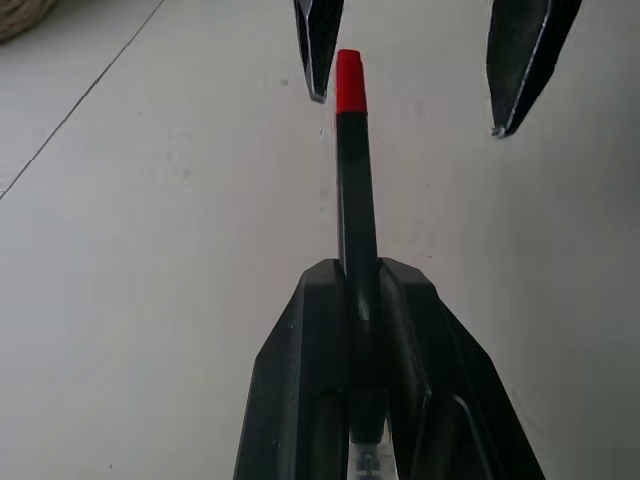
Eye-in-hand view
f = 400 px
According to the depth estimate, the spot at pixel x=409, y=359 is 65 mm from the camera.
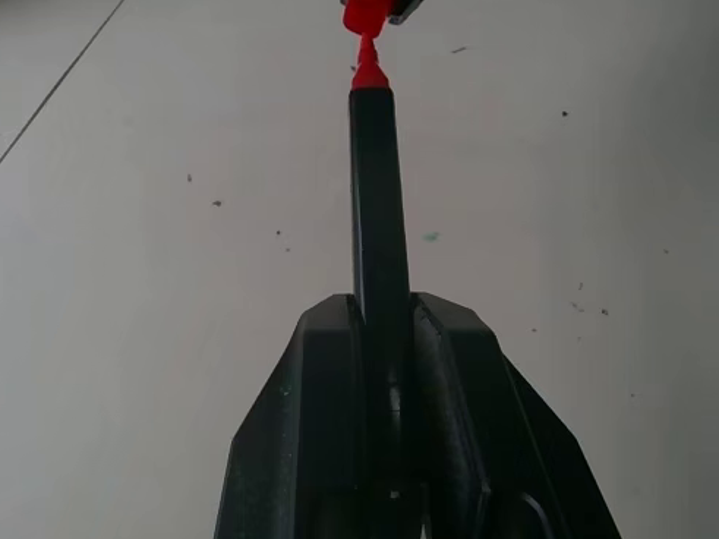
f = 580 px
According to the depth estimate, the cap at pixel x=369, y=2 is 110 mm from the camera.
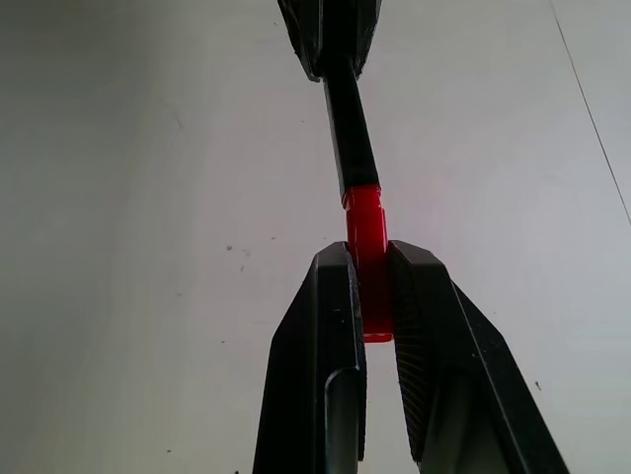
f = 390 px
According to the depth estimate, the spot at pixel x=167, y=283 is 164 mm from the camera.
